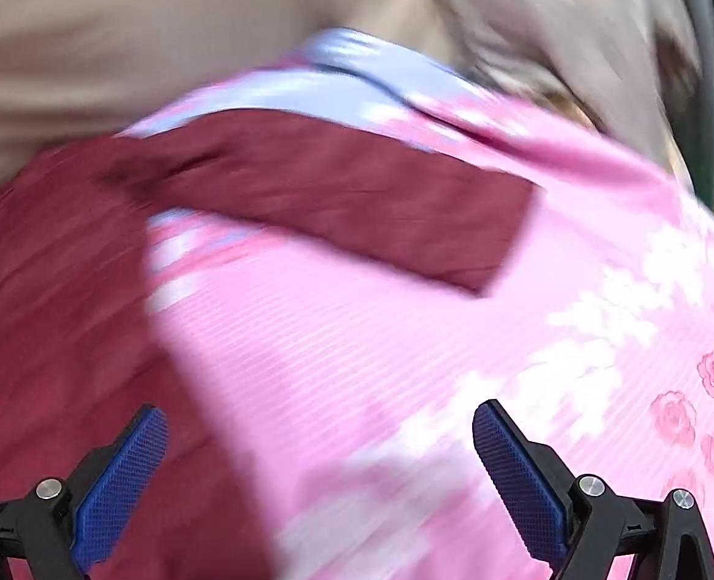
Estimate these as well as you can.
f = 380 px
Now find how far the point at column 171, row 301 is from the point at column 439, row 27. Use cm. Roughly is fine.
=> 52 centimeters
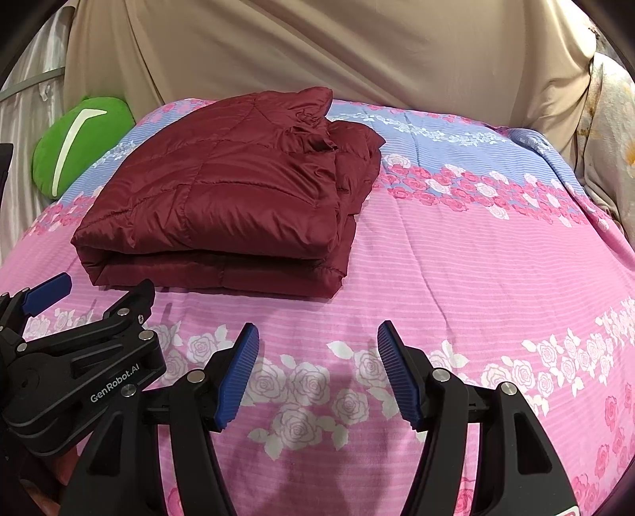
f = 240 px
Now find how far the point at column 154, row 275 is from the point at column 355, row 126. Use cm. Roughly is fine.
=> 25 centimeters
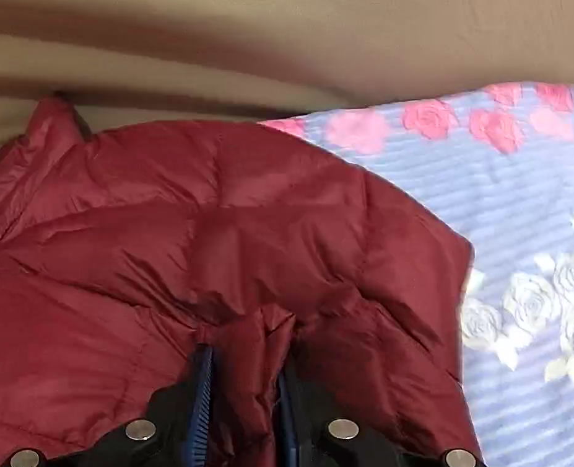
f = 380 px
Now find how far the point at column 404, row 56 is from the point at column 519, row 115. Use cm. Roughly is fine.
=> 9 centimeters
